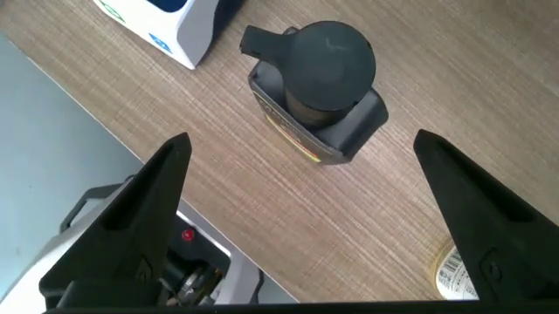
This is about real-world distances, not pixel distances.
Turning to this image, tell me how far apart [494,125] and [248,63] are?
7.92 inches

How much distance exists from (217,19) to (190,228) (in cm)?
61.6

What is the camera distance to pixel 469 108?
22.3 centimetres

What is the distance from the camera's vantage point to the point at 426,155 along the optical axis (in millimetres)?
111

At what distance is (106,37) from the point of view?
239mm

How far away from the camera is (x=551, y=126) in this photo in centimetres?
22.0

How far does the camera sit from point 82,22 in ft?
0.79

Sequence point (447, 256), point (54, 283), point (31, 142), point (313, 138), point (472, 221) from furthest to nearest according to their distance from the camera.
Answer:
point (31, 142) → point (447, 256) → point (313, 138) → point (472, 221) → point (54, 283)

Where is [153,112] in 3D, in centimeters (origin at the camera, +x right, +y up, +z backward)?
(-10.3, 3.6, -23.4)

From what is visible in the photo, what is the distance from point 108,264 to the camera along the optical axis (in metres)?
0.07

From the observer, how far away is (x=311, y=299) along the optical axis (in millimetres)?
222

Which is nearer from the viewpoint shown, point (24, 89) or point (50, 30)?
point (50, 30)

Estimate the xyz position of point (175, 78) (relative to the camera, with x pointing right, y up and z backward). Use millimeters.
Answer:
(-85, 65, -234)

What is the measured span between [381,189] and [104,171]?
3.305 feet

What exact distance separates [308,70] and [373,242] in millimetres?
171

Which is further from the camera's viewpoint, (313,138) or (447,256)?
(447,256)

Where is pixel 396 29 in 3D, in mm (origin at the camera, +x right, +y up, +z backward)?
(95, 103, -229)

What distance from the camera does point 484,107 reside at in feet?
0.73

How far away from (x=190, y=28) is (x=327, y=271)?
8.01 inches

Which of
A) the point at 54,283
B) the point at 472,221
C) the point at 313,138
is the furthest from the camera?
the point at 313,138

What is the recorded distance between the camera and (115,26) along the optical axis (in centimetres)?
23.9

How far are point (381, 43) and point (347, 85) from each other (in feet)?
0.54

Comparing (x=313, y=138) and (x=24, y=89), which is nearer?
(x=313, y=138)
